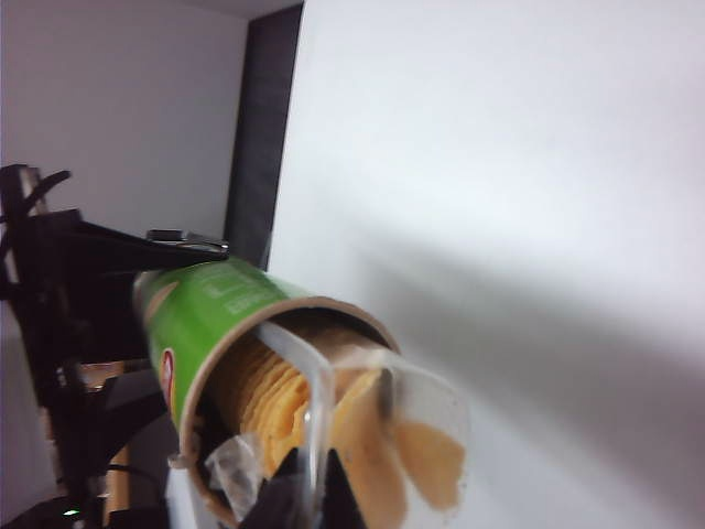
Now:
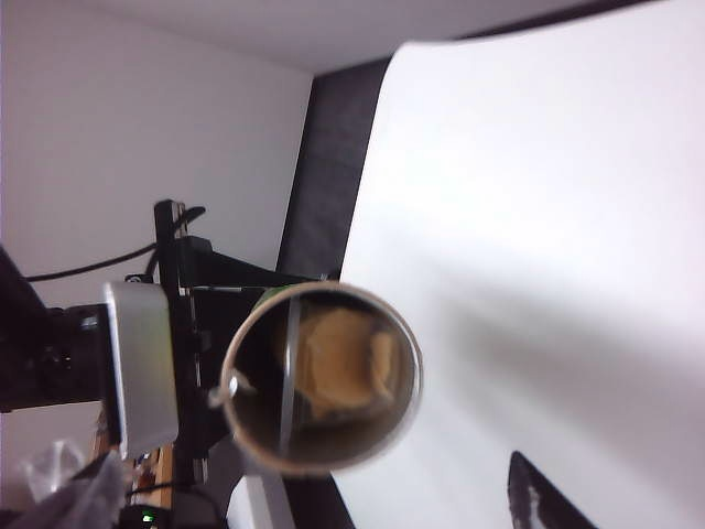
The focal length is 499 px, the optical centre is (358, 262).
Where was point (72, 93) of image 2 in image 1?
out of view
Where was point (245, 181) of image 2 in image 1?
[181, 136]
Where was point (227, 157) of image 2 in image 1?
[159, 110]
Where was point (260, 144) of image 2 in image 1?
[195, 95]
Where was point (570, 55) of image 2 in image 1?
out of view
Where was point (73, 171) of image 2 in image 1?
out of view
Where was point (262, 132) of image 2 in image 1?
[196, 82]
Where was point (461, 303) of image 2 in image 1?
[394, 263]
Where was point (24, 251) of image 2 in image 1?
out of view
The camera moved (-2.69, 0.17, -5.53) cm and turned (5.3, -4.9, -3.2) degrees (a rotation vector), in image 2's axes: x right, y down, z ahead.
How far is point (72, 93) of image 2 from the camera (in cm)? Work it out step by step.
Same point in image 1: out of view, so can't triangulate
Depth ≈ 218.7 cm
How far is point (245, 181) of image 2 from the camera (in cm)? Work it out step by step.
Same point in image 1: (181, 136)
Lens distortion: small
Without the rotation = (181, 136) rotated by (-5.3, 4.9, 3.2) degrees = (236, 179)
Disparity in x = 236 - 245 = -9 px, too small to triangulate
Depth ≈ 268.8 cm
